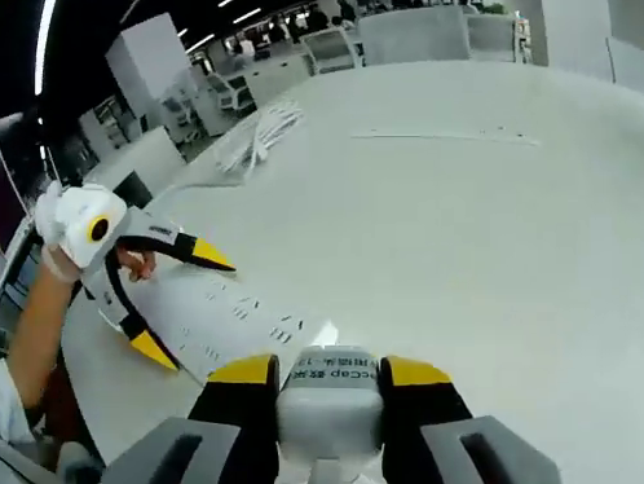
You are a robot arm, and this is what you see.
range to the white desk at (538, 231): 18.8 cm
estimated 3D distance, the white power strip at (230, 319) to the white charger at (330, 395): 15.5 cm
viewer distance to the white power strip at (230, 319): 21.1 cm
shallower of the white charger at (330, 395) and point (301, 203): the white charger at (330, 395)
point (111, 308) z-depth: 19.3 cm
distance camera to point (479, 331): 15.8 cm
